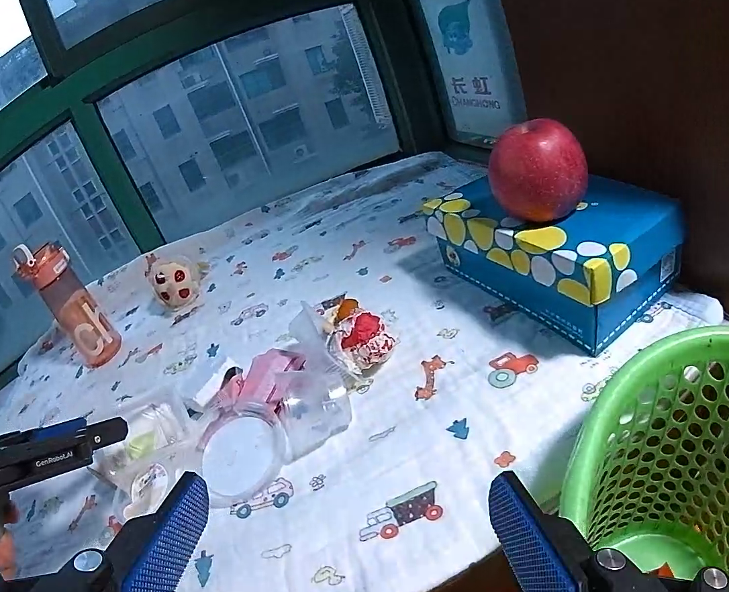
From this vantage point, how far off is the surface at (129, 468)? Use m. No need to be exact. Its depth is about 0.30 m.
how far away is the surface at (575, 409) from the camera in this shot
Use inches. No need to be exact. Its depth is about 10 in.
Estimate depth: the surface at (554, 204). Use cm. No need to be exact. It's 30 cm away.
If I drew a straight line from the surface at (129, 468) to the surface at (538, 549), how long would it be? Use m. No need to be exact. Roughly 0.35 m.
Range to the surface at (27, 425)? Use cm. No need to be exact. It's about 49 cm away.
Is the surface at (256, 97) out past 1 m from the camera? nope
